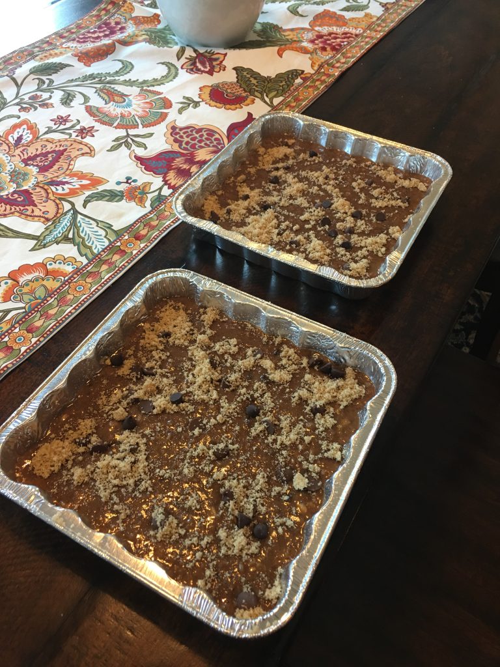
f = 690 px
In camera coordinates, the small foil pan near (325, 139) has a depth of 67.4 cm.
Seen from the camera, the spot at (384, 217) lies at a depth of 61.0 cm.
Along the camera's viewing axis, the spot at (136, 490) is 48.4 cm out.
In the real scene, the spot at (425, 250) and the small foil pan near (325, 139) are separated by 15.8 cm, point to point.
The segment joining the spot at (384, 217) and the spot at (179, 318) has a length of 20.4 cm.
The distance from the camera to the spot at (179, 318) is 55.9 cm.
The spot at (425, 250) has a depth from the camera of 60.3 cm.
